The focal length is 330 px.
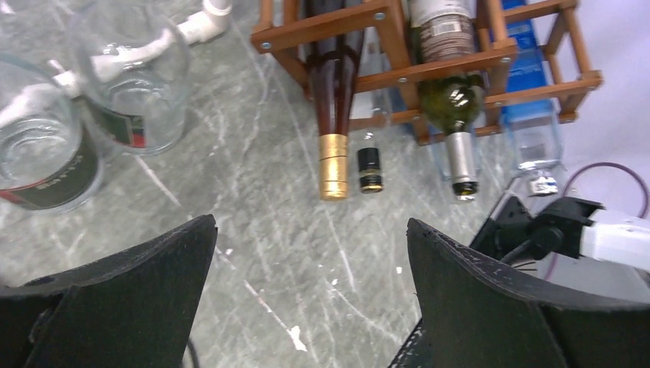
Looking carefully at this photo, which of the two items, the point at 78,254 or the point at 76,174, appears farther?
the point at 78,254

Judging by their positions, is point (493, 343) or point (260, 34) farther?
point (260, 34)

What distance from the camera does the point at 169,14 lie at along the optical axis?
431mm

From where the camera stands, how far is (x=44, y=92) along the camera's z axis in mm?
239

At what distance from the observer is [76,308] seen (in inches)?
2.60

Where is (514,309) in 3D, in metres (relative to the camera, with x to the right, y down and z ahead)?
(0.038, 0.025, 0.066)

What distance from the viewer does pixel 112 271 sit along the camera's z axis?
0.271 ft

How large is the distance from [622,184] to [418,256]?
784mm

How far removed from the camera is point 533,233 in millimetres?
496

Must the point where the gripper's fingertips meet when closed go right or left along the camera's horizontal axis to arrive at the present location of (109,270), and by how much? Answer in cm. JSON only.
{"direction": "left", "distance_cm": 4.9}

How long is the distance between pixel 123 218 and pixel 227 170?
0.408ft

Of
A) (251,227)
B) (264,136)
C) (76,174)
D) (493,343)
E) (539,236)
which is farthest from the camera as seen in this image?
(539,236)

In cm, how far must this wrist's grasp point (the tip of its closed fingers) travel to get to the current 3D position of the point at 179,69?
21.5

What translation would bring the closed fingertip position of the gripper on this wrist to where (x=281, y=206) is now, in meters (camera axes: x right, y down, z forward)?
(-0.049, 0.009, 0.283)

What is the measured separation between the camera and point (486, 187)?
0.608 metres

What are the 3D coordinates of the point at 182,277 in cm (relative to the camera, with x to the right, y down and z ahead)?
(-5.0, 3.2, 11.6)

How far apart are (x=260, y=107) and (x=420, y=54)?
218mm

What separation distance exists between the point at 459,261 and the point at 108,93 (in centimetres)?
28.0

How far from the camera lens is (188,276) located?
0.121 m

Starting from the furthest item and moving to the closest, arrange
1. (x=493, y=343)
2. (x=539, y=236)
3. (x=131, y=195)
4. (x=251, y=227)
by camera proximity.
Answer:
(x=539, y=236), (x=251, y=227), (x=131, y=195), (x=493, y=343)

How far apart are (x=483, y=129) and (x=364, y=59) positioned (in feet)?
0.771

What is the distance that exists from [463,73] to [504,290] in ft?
1.189

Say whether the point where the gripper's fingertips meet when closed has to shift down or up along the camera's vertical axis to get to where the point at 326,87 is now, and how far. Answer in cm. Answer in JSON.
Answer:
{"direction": "up", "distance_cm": 11.5}

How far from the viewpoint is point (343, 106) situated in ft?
1.082

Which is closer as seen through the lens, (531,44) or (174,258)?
(174,258)

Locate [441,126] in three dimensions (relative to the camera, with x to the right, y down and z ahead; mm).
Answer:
(139, -70, 390)

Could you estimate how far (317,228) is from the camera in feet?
1.461
